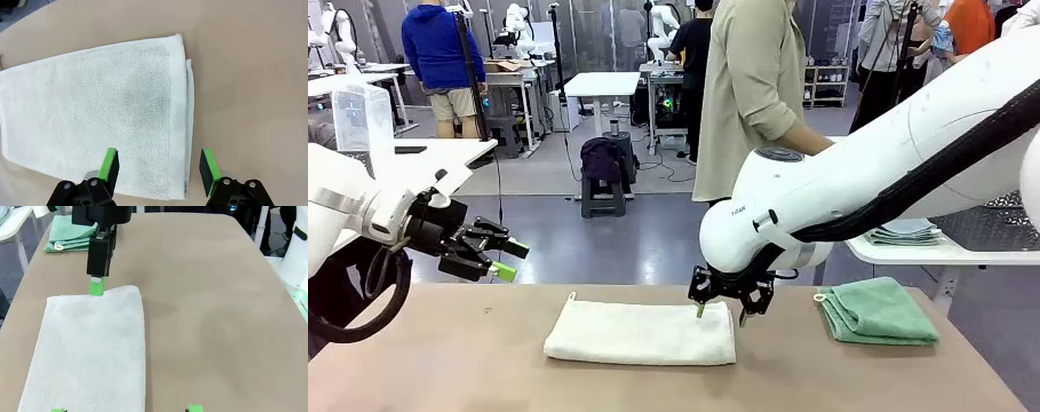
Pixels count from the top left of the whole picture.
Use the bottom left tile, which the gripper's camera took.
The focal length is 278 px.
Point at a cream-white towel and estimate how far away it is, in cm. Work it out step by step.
Pixel: (88, 369)
Edges: (27, 377), (145, 383)
Apparent size = sqrt((145 - 27)**2 + (383 - 377)**2) = 118 px
Physical size ~ 18.4 cm
Distance from the camera = focal length * physical size / apparent size = 278 * 18.4 / 118 = 43.3 cm
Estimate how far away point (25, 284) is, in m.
0.591
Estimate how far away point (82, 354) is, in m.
0.444
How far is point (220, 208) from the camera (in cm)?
171.8
